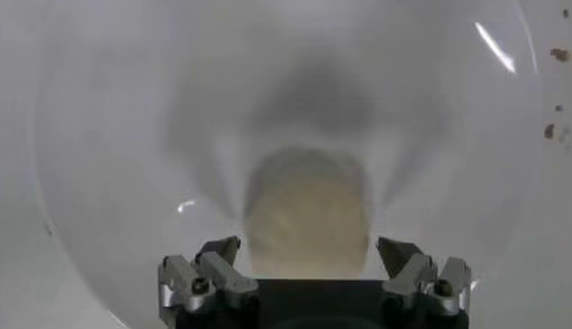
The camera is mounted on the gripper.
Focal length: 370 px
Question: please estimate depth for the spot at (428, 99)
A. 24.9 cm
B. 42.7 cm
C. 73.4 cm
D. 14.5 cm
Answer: A

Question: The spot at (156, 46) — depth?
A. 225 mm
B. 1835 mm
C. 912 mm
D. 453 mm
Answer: A

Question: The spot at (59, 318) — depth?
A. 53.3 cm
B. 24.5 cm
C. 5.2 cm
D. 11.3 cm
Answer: B

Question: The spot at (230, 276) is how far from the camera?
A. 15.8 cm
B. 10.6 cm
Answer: A

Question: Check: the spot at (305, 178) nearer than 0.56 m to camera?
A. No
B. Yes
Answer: B

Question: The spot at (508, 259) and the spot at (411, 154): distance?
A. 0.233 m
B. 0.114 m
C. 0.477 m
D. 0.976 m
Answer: B

